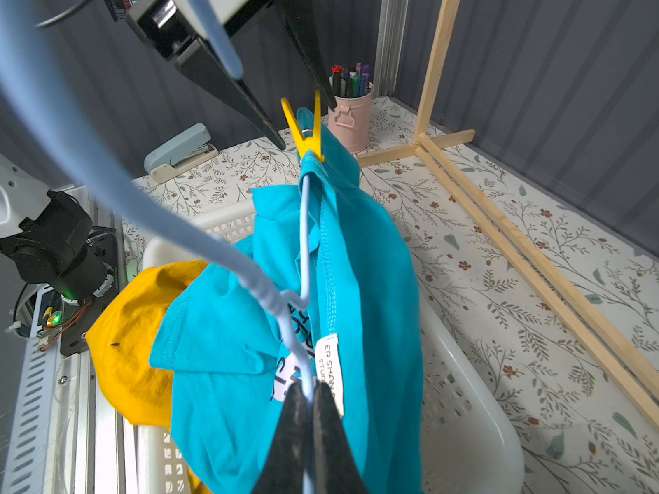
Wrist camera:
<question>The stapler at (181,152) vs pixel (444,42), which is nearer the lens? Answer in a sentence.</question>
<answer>When the stapler at (181,152) and pixel (444,42) are compared by distance to the camera, the closer is pixel (444,42).</answer>
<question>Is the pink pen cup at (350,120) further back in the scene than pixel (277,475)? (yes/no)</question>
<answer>yes</answer>
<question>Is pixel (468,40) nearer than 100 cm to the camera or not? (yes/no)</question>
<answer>yes</answer>
